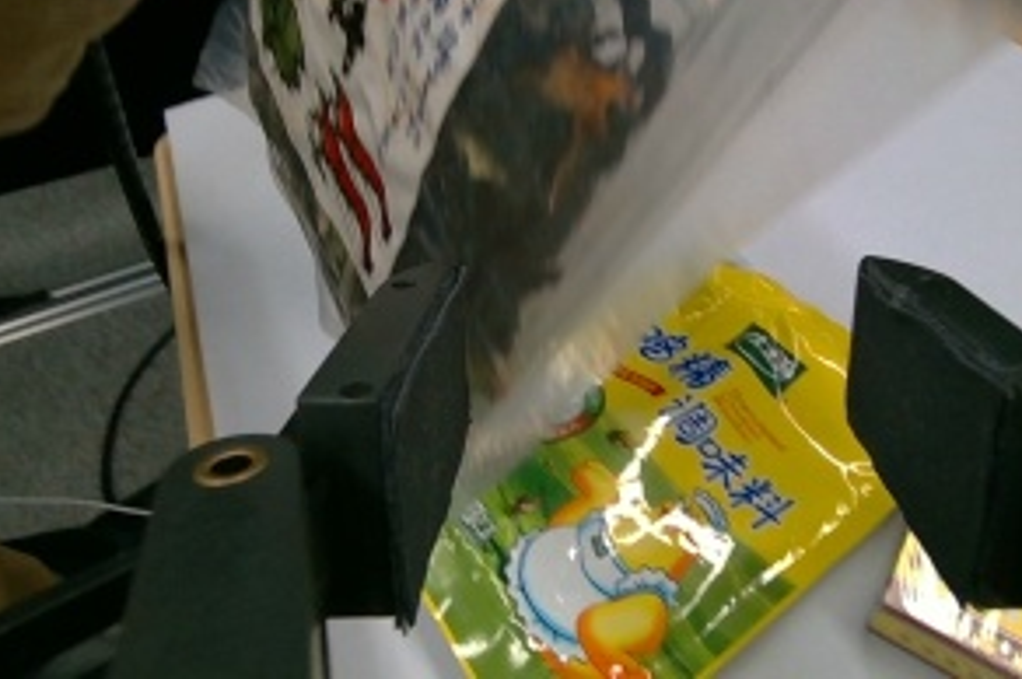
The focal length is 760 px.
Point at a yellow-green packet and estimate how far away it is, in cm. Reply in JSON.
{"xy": [680, 484], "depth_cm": 27.9}
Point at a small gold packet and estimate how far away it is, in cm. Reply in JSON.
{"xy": [978, 628], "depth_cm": 23.2}
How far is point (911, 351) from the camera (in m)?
0.089
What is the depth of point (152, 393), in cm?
113.5
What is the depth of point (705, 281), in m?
0.344
